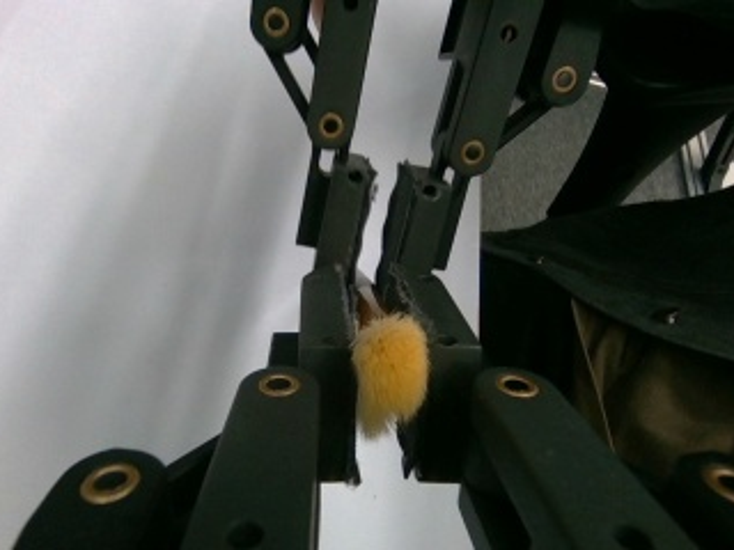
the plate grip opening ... Plate not visible
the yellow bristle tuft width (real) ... 1 centimeter
